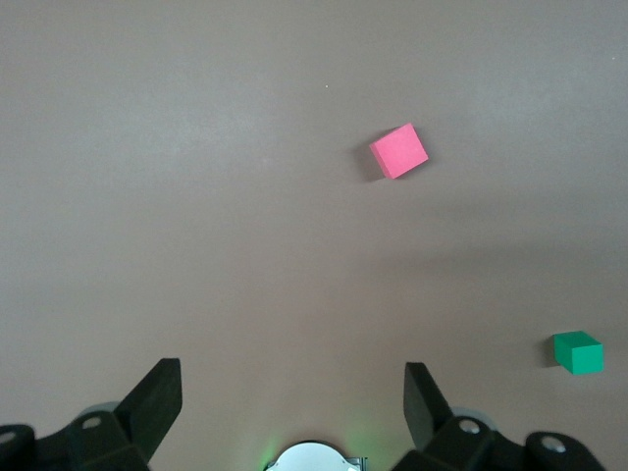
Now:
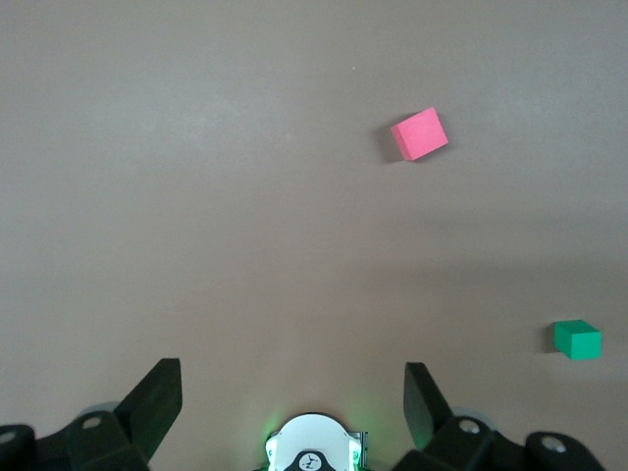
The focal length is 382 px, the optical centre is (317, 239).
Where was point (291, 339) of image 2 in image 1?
[282, 366]
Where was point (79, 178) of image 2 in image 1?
[55, 214]
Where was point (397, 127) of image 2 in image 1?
[376, 144]
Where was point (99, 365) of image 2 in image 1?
[88, 403]
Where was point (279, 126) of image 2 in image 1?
[254, 150]
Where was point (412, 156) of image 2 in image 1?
[393, 173]
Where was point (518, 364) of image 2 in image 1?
[519, 380]
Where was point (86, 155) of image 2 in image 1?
[60, 191]
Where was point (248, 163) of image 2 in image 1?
[225, 190]
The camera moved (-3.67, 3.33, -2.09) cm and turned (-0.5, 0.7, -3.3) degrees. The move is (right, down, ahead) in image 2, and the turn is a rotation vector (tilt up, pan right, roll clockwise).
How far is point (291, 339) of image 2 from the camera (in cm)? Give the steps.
Same point in image 1: (282, 366)
Lens distortion: small
Without the rotation = (282, 366) rotated by (0.5, -0.7, 3.3) degrees = (270, 360)
Disparity in x = 270 - 291 = -21 px
Pixels from centre = 270 - 317 = -47 px
Depth = (focal length · move right - pixels from centre · move ahead) / disparity = (382 · (-3.67) - (-47) · (-2.09)) / (-21) = (-1401.94 - 98.23) / (-21) = -1500.17 / (-21) = 71.4 cm
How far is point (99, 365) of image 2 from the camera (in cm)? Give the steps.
Same point in image 1: (88, 403)
Lens distortion: small
Without the rotation = (88, 403) rotated by (0.5, -0.7, 3.3) degrees = (73, 387)
Disparity in x = 73 - 99 = -26 px
Pixels from centre = 73 - 317 = -244 px
Depth = (focal length · move right - pixels from centre · move ahead) / disparity = (382 · (-3.67) - (-244) · (-2.09)) / (-26) = (-1401.94 - 509.96) / (-26) = -1911.9 / (-26) = 73.5 cm
